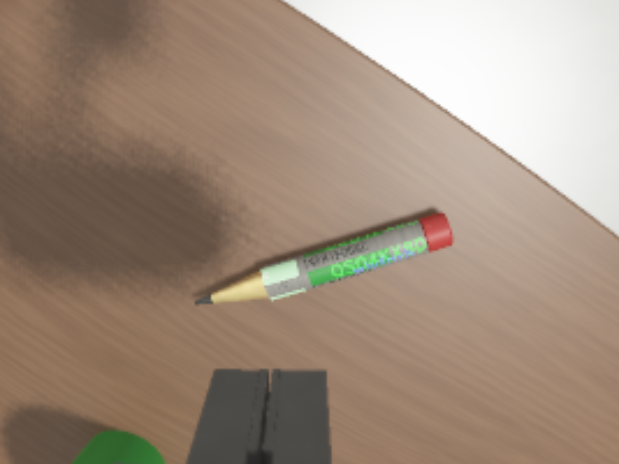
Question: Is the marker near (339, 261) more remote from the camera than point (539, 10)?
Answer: no

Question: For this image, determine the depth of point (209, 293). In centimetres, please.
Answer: I'd estimate 27.8 centimetres.

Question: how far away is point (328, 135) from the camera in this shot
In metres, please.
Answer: 0.257 metres from the camera.

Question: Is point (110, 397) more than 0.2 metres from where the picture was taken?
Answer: yes

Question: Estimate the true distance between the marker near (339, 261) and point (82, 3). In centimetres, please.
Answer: Looks like 17.2 centimetres.

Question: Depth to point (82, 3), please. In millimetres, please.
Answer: Depth: 242 millimetres.

